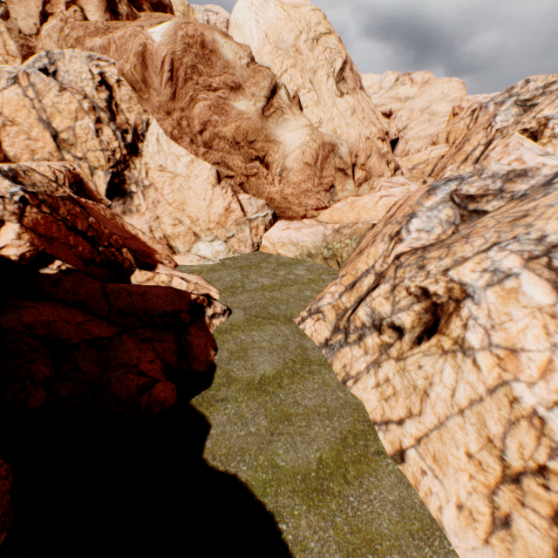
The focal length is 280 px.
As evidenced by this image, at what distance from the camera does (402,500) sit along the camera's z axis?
603 centimetres

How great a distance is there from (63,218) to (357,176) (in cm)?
2294

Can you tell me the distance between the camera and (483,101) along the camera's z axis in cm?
4169

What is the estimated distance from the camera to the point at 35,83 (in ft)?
53.0

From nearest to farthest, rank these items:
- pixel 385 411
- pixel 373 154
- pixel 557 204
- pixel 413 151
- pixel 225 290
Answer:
1. pixel 557 204
2. pixel 385 411
3. pixel 225 290
4. pixel 373 154
5. pixel 413 151

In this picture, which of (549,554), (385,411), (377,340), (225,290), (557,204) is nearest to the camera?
(549,554)

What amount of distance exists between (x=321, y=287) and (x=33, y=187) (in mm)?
13397

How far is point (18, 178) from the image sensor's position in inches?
407

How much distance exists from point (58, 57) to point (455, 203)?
2370 centimetres

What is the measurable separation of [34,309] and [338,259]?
49.4 ft

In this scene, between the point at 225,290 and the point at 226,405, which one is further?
the point at 225,290

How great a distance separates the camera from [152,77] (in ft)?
60.3

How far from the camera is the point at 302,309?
43.9 ft

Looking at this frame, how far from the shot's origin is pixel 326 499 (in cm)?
588

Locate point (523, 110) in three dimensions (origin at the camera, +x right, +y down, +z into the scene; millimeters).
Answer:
(23147, -15968, 26406)

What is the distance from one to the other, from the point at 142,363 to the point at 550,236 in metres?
10.2

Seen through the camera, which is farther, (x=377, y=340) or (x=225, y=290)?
(x=225, y=290)

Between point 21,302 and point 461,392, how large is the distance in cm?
1171

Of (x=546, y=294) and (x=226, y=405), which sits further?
(x=226, y=405)

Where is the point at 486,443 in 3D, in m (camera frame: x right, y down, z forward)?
(4.02, 3.18, 5.40)

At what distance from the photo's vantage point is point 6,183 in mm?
9594

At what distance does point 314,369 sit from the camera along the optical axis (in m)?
9.55

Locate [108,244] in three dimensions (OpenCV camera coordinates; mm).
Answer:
(-7494, -1514, 12266)
